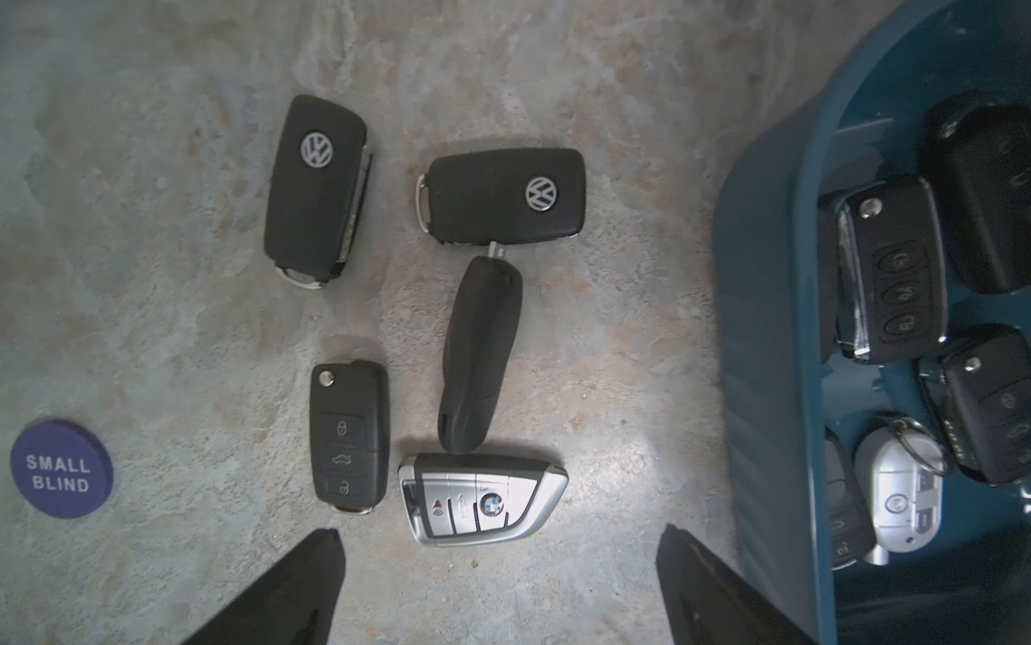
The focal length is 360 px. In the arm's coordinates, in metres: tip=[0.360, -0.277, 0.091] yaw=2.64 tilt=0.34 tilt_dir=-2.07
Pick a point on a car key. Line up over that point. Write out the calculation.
Car key: pixel (474, 498)
Where the gripper would land: (503, 430)
Error right in the picture ≈ -0.013 m
Error up in the picture ≈ -0.026 m
Picture right, in the arm's axes = (cos(yaw), sin(yaw)) = (cos(2.64), sin(2.64)) = (-0.877, 0.481)
Picture up, in the arm's axes = (-sin(yaw), cos(yaw)) = (-0.481, -0.877)
Move = error right · picture right + error up · picture up = -0.013 · (-0.877, 0.481) + (-0.026) · (-0.481, -0.877) = (0.024, 0.017) m
New position = tip + move = (0.360, -0.277) + (0.024, 0.017) = (0.384, -0.260) m
Distance to move = √(0.024² + 0.017²) = 0.029 m
Lined up already (within 0.02 m)? 0.029 ≥ 0.02, so no
